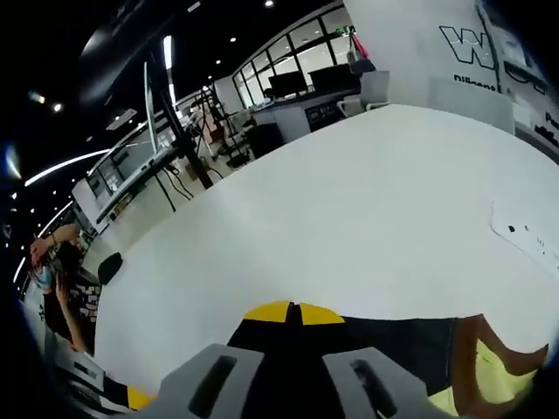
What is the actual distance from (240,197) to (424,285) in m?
0.279

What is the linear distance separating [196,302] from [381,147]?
37.0 centimetres

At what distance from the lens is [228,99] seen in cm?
484.0

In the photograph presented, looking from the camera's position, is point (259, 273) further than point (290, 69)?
No

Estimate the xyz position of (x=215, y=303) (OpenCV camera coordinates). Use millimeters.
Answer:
(-72, 80, 152)

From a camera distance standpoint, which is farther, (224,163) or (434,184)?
(224,163)

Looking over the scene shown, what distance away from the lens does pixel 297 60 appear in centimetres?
291.0

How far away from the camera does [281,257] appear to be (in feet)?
0.569

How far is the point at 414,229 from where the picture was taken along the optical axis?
14.6 centimetres

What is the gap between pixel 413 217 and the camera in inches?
6.17

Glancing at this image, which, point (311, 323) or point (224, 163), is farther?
point (224, 163)

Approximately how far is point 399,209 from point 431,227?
4.2 cm

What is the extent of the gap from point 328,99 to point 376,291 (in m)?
2.096

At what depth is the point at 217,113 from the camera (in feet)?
8.031

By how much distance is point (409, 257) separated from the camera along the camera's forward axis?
0.422 ft

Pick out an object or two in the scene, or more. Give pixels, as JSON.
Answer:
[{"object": "white power strip", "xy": [524, 240]}]

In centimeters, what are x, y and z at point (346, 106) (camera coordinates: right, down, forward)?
(61.0, -123.2, 168.6)

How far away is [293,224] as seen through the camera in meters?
0.205
